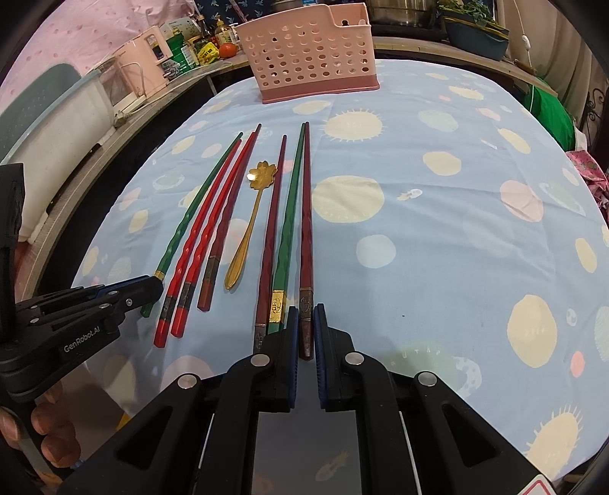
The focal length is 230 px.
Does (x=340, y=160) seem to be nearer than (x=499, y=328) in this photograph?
No

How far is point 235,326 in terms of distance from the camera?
0.135 m

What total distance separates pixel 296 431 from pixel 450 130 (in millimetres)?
286

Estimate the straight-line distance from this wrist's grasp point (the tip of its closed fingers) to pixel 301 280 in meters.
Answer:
0.025

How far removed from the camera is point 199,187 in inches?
8.85

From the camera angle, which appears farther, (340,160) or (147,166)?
(147,166)

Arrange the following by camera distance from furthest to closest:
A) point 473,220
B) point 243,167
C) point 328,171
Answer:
point 243,167 > point 328,171 > point 473,220

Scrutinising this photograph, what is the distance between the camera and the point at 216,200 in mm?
199

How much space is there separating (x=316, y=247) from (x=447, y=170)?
5.04 inches

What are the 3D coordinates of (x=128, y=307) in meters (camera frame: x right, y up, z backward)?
(-0.117, -0.034, -0.121)

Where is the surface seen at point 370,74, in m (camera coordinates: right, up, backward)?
(0.093, 0.262, -0.257)

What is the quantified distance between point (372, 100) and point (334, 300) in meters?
0.261

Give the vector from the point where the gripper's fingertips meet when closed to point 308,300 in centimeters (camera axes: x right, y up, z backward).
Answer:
(0.0, 1.1, -0.4)

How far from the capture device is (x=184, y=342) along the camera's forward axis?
13.6cm

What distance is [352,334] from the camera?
0.119 metres

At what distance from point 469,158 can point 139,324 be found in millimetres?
320

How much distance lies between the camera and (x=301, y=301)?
134mm

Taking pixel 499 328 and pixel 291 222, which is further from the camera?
pixel 291 222

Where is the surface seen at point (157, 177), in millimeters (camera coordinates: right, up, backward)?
(-208, 110, -271)

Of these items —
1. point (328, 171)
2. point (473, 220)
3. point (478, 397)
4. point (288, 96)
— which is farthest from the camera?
point (288, 96)

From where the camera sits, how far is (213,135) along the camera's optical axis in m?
0.290

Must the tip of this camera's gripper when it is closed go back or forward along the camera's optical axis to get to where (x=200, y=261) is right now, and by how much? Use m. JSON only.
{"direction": "forward", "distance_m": 0.038}

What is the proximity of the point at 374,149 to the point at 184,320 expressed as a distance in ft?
0.686

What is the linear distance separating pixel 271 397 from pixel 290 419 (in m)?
0.058

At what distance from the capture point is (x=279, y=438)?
0.314 feet

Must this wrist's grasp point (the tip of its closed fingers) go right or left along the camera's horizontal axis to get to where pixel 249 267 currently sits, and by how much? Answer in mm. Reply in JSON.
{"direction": "left", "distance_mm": 39}

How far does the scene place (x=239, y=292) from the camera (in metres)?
0.147
